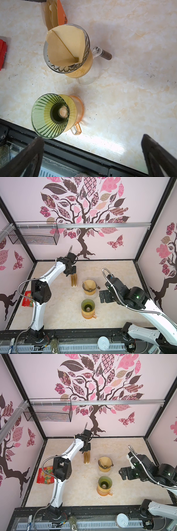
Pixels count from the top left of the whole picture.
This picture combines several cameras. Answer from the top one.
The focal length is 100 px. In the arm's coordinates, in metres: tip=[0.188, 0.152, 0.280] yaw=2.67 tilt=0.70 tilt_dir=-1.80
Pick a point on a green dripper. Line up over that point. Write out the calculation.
Green dripper: pixel (49, 115)
Spot straight below the gripper: (105, 115)
Gap right in the image ≈ -0.153 m
Gap up in the image ≈ 0.006 m
Image right, in the arm's axes = (cos(yaw), sin(yaw)) = (cos(2.67), sin(2.67)) = (-0.891, 0.454)
Image up, in the arm's axes = (-sin(yaw), cos(yaw)) = (-0.454, -0.891)
Move = gap right × image right + gap up × image up = -0.153 × (-0.891, 0.454) + 0.006 × (-0.454, -0.891) = (0.134, -0.075) m
Target = tip + move = (0.188, 0.152) + (0.134, -0.075) = (0.322, 0.077) m
Distance to move = √(0.134² + (-0.075)²) = 0.154 m
Lined up before moving (within 0.02 m)? 0.154 ≥ 0.02, so no
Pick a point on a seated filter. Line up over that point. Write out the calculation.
Seated filter: pixel (65, 46)
Spot straight below the gripper: (105, 115)
Gap right in the image ≈ -0.090 m
Gap up in the image ≈ 0.171 m
Image right, in the arm's axes = (cos(yaw), sin(yaw)) = (cos(2.67), sin(2.67)) = (-0.891, 0.454)
Image up, in the arm's axes = (-sin(yaw), cos(yaw)) = (-0.454, -0.891)
Move = gap right × image right + gap up × image up = -0.090 × (-0.891, 0.454) + 0.171 × (-0.454, -0.891) = (0.003, -0.193) m
Target = tip + move = (0.188, 0.152) + (0.003, -0.193) = (0.191, -0.041) m
Distance to move = √(0.003² + (-0.193)²) = 0.193 m
Lined up before moving (within 0.02 m)? 0.193 ≥ 0.02, so no
